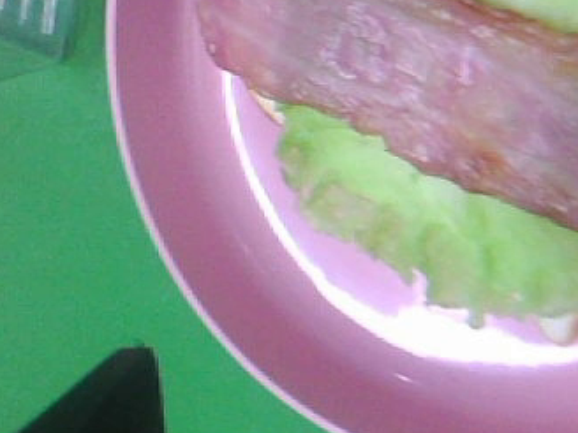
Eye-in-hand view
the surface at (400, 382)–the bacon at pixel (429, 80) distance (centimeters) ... 9.5
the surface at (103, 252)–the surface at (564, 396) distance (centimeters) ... 17.3
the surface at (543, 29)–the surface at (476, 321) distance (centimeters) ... 7.9
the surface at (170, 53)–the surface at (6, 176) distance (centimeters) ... 11.2
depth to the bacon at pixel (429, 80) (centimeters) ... 20.9
